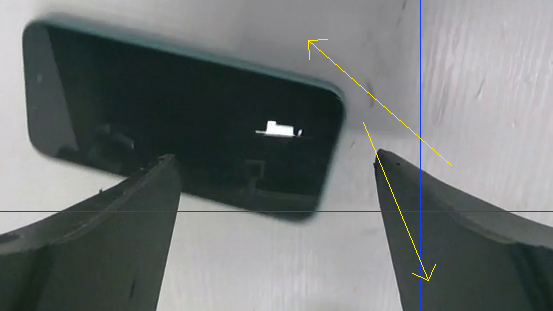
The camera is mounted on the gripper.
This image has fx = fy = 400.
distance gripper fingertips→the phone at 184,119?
approximately 0.055 m
